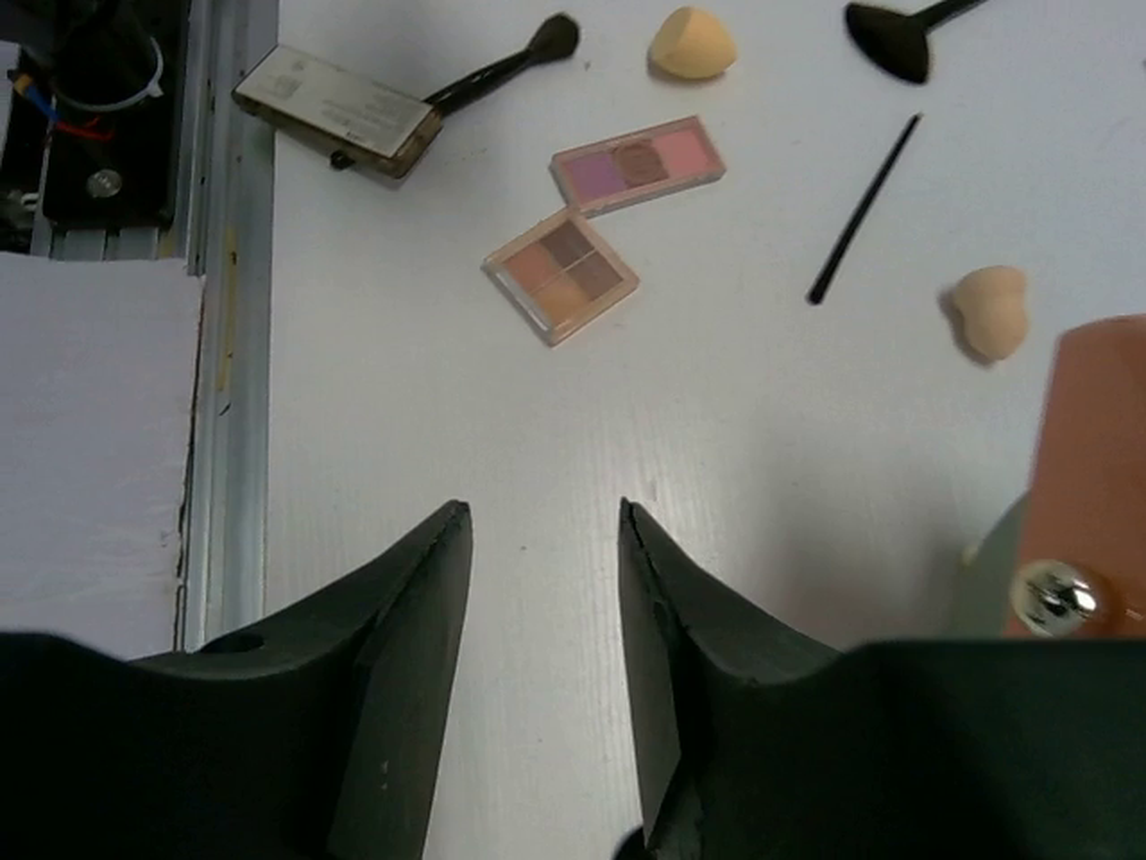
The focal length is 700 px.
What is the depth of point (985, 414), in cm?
42.6
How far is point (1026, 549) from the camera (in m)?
0.21
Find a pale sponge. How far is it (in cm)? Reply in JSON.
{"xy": [989, 296], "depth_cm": 42.0}
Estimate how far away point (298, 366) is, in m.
0.40
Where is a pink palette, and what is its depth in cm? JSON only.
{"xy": [663, 160], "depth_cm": 45.8}
